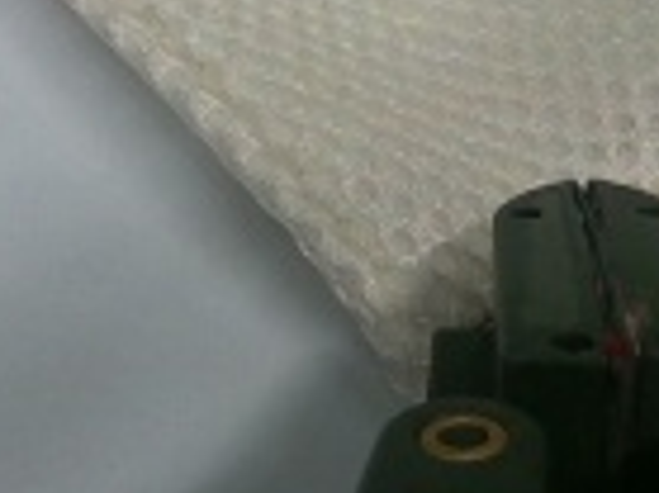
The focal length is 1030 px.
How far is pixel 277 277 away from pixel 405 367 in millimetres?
23

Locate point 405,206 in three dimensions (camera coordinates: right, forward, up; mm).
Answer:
(8, 100, 4)

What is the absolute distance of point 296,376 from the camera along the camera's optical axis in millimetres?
112

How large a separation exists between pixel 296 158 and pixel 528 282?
1.31 inches

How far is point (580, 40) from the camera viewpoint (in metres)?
0.116

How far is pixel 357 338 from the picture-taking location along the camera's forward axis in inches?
4.09

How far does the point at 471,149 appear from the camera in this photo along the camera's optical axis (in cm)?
10.6

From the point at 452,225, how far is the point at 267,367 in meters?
0.027

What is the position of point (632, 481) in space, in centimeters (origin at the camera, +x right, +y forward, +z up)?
(2.2, 7.3, -1.7)

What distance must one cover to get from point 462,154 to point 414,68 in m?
0.014

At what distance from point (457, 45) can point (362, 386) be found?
4.0cm

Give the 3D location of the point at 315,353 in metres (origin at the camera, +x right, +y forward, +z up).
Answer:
(-0.001, 0.112, -0.011)

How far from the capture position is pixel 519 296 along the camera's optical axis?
0.081 m

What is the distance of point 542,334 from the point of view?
76 millimetres

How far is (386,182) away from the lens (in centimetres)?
10.2

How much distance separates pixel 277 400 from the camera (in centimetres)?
11.1

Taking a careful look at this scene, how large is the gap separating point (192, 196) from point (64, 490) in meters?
0.035

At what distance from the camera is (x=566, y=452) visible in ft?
0.243
